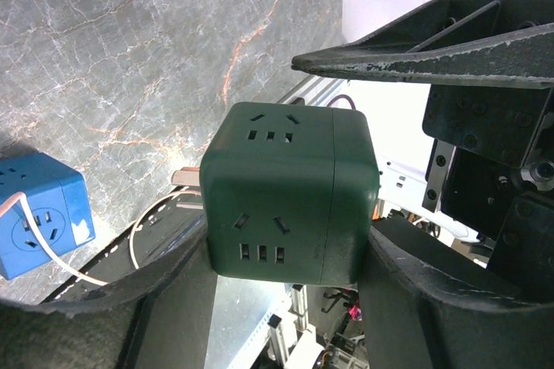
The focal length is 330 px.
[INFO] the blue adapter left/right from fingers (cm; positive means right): -17
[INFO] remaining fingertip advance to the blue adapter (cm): 7
